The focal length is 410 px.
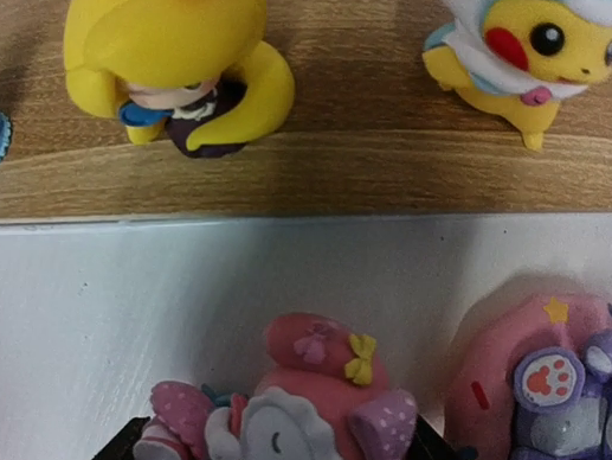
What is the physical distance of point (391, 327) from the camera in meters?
0.103

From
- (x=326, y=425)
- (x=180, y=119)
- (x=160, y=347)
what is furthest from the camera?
(x=160, y=347)

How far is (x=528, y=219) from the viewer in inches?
4.08

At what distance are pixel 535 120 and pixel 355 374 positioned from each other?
7.0 centimetres

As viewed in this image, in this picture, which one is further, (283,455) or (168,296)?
(168,296)

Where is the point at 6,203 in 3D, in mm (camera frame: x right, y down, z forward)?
(-96, -9, 106)

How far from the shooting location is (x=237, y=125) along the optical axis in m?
0.086

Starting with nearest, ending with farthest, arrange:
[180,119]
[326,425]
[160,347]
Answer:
[326,425] < [180,119] < [160,347]

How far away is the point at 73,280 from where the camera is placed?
0.368 ft

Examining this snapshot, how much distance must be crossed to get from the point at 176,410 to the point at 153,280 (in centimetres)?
4.2

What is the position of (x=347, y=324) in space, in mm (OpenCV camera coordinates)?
(11, 24, 104)

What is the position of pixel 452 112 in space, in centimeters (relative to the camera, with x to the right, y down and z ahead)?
(3.8, -3.0, 9.7)

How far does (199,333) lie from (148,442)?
3.7 centimetres

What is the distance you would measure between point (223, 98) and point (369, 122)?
37 mm

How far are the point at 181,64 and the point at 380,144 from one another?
56 mm

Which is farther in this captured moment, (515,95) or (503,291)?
(503,291)

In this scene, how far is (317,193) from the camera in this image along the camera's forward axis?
0.321ft

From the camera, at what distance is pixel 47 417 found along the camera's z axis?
0.351 feet

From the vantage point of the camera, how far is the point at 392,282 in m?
0.105

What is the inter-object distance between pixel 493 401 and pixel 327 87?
0.283 feet

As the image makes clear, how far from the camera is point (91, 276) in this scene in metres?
0.112

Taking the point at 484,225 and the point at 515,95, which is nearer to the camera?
the point at 515,95

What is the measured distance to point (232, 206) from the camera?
9.9 centimetres
